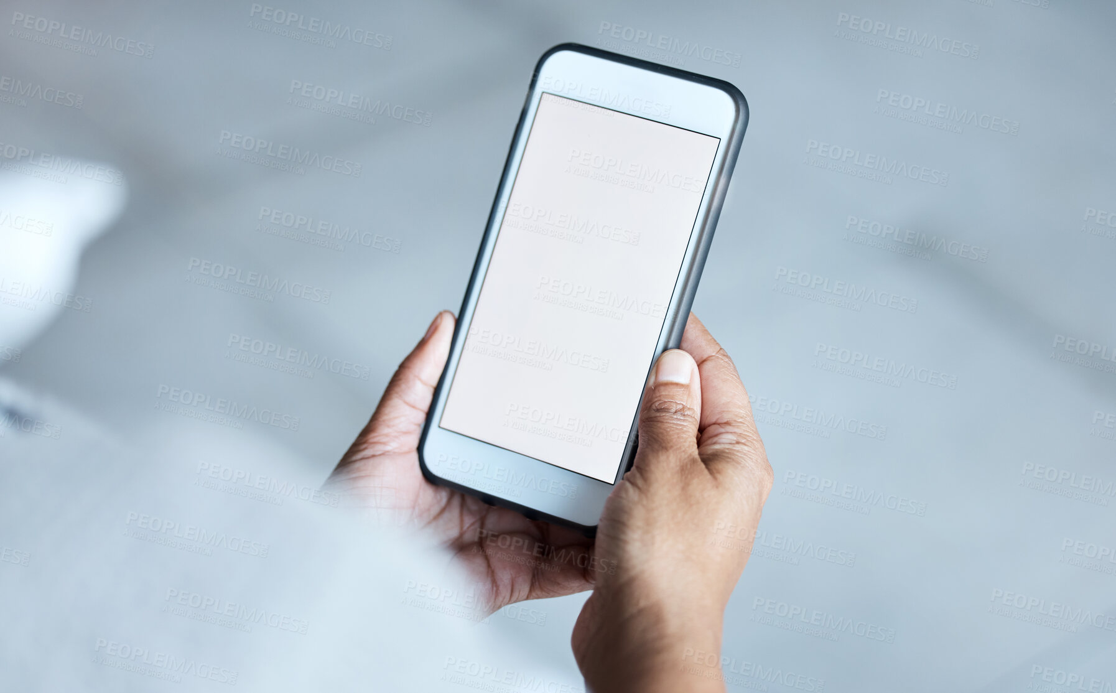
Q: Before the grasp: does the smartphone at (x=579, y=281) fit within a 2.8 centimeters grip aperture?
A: No.
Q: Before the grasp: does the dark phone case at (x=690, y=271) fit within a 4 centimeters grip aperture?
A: No.
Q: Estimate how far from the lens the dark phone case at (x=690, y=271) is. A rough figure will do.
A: 23 centimeters.
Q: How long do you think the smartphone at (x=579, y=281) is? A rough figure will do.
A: 14 centimeters.
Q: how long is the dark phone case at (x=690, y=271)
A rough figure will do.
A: 14 centimeters.
